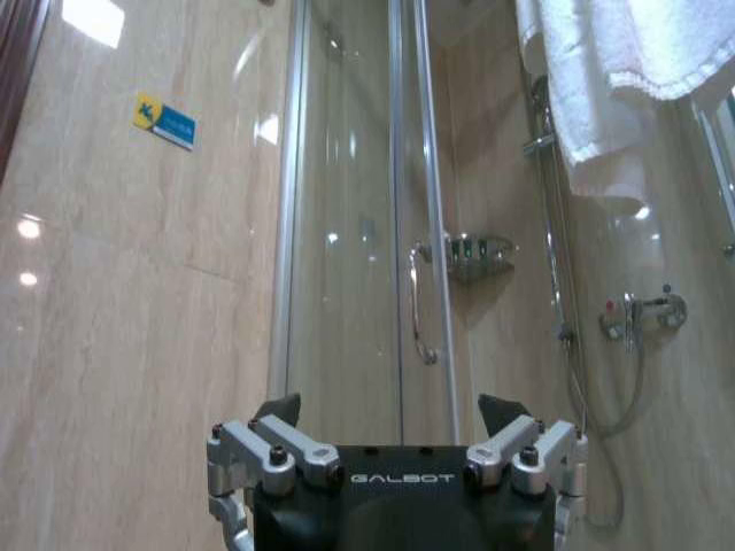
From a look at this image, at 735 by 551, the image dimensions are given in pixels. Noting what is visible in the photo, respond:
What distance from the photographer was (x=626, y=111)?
501 millimetres

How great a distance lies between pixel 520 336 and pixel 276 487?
1.426 m

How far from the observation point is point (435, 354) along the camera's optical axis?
614 mm

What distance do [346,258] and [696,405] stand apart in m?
0.986

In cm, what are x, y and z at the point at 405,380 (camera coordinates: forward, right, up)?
(61.6, 5.8, -12.6)

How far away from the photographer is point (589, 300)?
1.239m

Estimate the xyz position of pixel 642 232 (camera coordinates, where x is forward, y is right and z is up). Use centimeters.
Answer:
(115.8, 84.6, 10.7)

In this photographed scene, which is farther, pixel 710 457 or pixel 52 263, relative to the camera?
pixel 710 457

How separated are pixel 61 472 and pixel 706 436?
1.427 m

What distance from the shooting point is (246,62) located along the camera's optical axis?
1.042 m

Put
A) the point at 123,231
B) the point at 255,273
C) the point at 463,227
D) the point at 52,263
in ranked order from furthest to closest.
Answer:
the point at 463,227
the point at 255,273
the point at 123,231
the point at 52,263

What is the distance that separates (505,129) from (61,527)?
168.2cm

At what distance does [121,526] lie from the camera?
2.114ft

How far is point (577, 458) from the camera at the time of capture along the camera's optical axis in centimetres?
15.2

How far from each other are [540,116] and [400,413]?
1243 millimetres

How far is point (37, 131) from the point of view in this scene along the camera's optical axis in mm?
680

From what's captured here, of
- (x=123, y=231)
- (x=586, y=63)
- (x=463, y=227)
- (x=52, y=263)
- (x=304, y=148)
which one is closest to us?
(x=586, y=63)

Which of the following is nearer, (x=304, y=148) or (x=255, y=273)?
(x=255, y=273)

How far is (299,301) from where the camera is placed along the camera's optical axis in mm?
904

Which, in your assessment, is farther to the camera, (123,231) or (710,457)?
(710,457)

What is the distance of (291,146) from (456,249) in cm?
76.4

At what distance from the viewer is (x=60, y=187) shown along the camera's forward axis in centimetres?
68.6

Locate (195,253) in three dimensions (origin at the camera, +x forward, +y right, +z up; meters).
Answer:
(0.832, -0.391, 0.043)
